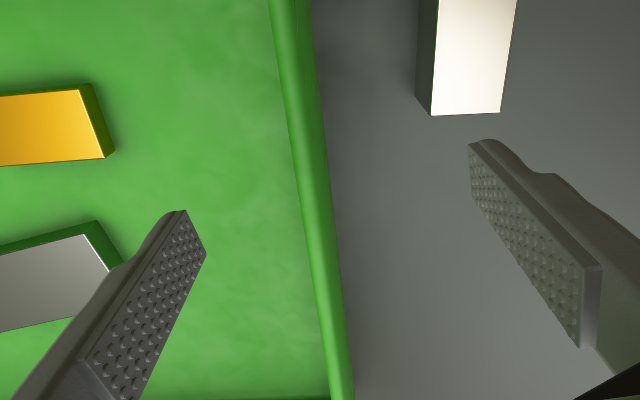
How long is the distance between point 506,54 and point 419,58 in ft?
0.214

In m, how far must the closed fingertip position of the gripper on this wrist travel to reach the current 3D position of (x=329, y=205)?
0.166

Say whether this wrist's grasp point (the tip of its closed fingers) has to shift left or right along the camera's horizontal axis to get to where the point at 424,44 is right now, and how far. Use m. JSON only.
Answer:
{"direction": "right", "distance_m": 0.073}

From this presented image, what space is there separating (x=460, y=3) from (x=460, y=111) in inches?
2.69

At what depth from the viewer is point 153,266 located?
119mm

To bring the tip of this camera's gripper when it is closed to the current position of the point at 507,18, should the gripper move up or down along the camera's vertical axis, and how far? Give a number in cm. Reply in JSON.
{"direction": "up", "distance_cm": 11.5}

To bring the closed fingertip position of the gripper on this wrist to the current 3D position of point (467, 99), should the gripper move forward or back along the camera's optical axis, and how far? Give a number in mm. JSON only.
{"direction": "forward", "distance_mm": 122}

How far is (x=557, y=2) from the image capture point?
0.292 m

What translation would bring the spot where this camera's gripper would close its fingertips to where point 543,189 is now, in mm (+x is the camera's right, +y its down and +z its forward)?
(53, -4, -49)

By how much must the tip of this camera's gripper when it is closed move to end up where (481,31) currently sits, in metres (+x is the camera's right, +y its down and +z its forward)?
(0.100, -0.108, 0.102)

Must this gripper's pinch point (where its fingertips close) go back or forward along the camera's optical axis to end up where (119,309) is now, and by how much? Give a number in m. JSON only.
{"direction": "back", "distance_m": 0.045}

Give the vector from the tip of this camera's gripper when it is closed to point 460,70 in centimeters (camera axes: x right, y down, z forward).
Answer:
(9.1, -8.7, 11.4)

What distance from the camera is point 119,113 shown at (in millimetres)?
332

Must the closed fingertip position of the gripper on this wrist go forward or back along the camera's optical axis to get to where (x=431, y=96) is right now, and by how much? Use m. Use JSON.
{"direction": "forward", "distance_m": 0.123}

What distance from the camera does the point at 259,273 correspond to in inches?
16.07

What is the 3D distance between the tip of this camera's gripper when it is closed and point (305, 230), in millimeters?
75

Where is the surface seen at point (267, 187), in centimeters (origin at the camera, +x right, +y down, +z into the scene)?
(-4.8, -1.2, 36.1)

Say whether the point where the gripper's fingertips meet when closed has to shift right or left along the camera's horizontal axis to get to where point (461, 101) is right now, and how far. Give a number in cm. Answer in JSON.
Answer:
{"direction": "right", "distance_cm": 9.5}

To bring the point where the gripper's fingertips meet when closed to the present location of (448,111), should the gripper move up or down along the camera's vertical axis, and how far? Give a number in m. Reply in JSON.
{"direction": "up", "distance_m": 0.063}
